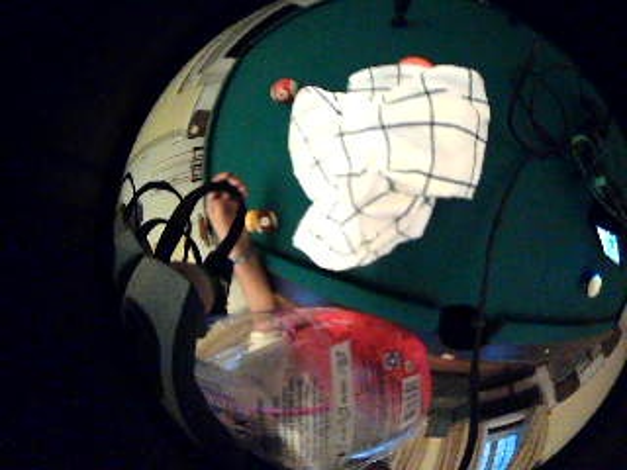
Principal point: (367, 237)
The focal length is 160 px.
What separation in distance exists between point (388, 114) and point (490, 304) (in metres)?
0.35

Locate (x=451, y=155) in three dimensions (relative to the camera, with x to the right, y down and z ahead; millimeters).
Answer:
(99, -96, 157)

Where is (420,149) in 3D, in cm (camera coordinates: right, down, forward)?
(6.5, -10.7, 17.2)

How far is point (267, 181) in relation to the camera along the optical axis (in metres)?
0.36

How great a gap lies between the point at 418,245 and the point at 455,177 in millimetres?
124

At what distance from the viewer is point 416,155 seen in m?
0.18

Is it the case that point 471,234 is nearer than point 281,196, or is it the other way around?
point 471,234

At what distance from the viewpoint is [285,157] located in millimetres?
313

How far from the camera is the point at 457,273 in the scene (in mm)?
239

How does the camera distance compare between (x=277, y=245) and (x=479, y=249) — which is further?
(x=277, y=245)

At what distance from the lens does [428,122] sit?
0.496 feet

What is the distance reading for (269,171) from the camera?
0.35m

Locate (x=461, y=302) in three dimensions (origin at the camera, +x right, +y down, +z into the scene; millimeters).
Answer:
(172, 120, 246)

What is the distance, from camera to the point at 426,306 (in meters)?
0.25

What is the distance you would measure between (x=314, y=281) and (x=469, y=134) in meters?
0.38

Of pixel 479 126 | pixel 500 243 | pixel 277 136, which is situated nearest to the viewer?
pixel 479 126

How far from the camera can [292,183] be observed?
12.64 inches

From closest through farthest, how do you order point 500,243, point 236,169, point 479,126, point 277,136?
1. point 479,126
2. point 500,243
3. point 277,136
4. point 236,169

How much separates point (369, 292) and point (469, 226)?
0.21m

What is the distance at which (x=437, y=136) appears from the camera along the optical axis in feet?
0.51

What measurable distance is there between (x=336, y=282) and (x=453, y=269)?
22.0 cm

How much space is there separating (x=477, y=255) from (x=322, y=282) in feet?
0.98
